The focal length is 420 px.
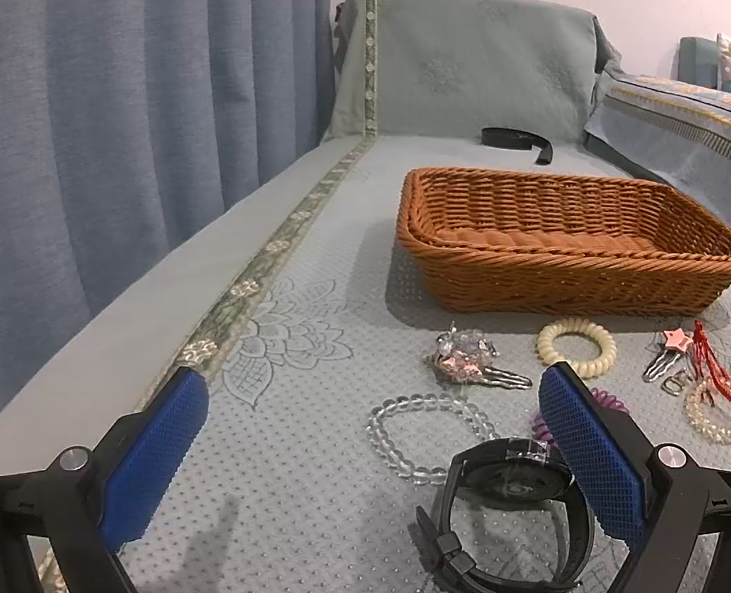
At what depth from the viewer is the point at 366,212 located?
490mm

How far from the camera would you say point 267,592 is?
132mm

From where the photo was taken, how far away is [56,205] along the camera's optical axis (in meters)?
0.342

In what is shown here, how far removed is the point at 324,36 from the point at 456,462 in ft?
4.428

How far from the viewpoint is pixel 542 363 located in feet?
0.803

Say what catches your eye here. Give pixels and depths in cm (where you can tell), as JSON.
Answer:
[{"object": "blue curtain", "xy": [33, 75], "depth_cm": 27.0}, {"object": "clear bead bracelet", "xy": [416, 434]}, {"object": "pink crystal hair clip", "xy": [468, 359], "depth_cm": 23.3}, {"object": "empty wicker basket", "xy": [574, 239]}, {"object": "cream coil hair tie", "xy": [577, 345]}, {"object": "black watch", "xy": [505, 519], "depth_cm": 15.7}]

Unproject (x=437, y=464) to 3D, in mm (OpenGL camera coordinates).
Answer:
(33, -81, -188)

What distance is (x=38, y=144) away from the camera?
301 mm

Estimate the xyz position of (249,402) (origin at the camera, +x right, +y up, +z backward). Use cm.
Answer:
(-6.5, -6.1, -22.7)

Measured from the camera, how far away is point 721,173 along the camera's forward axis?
0.475 m

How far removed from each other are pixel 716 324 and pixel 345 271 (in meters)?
0.326

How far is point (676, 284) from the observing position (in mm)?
243

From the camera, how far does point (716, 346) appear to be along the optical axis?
233 mm

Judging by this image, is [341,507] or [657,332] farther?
[657,332]

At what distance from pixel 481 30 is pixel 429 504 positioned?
4.030 feet

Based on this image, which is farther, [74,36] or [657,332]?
[74,36]

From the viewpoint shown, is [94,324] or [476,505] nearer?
[476,505]

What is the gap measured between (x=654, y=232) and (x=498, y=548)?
0.374 metres
